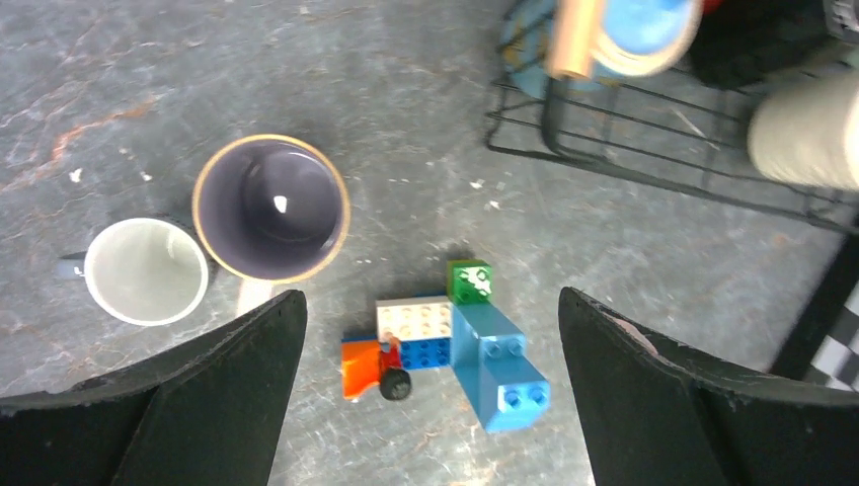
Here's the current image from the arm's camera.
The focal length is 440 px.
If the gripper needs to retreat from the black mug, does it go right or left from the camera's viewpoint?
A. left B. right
B. right
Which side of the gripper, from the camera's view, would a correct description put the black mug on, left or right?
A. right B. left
B. left
